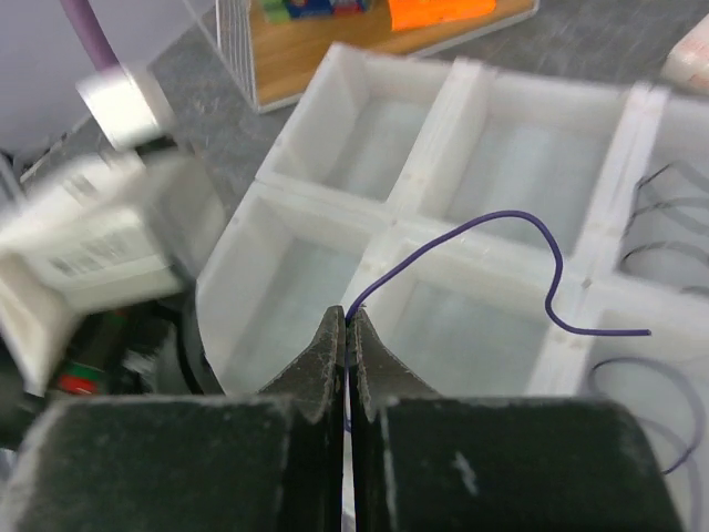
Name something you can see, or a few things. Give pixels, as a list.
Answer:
- purple strand [509,214]

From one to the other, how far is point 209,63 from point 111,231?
0.49m

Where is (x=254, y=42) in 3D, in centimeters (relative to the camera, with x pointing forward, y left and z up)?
(49.4, 11.3, 25.7)

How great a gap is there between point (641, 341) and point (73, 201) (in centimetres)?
30.4

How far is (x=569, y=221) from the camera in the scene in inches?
12.93

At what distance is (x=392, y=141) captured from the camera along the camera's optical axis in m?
0.40

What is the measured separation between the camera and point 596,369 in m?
0.29

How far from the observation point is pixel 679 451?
0.26m

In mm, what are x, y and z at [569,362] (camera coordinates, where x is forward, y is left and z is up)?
(233, -118, -52)

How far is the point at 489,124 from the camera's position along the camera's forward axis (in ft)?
1.25

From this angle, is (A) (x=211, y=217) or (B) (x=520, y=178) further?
(B) (x=520, y=178)

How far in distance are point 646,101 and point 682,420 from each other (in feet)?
0.67

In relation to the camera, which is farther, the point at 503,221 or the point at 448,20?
the point at 448,20

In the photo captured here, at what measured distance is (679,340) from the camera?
0.24 metres

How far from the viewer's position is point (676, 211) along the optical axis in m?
0.31

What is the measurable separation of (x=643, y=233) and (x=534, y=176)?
3.51 inches

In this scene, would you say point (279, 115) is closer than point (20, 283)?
No

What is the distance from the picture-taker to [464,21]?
1.393 ft
